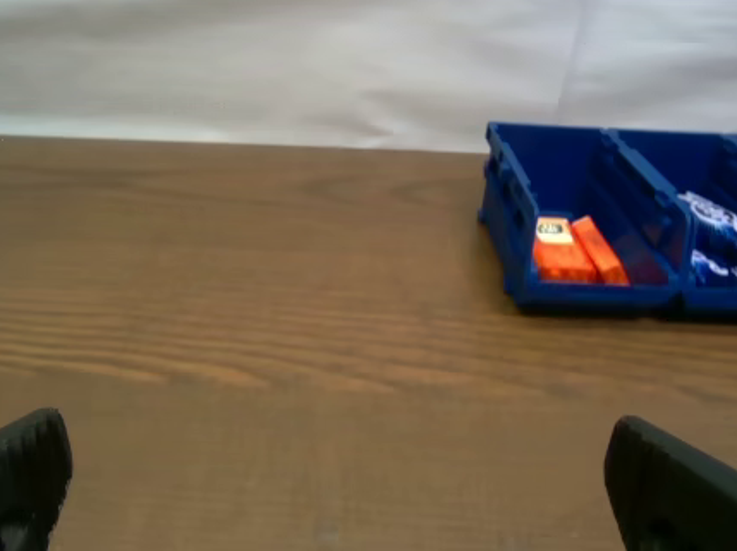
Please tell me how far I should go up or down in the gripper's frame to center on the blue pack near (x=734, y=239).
Down 9.3 centimeters

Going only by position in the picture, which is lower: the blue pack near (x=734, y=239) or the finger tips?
The finger tips

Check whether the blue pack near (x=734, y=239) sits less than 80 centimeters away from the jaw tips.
Yes

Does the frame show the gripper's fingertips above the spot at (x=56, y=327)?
No

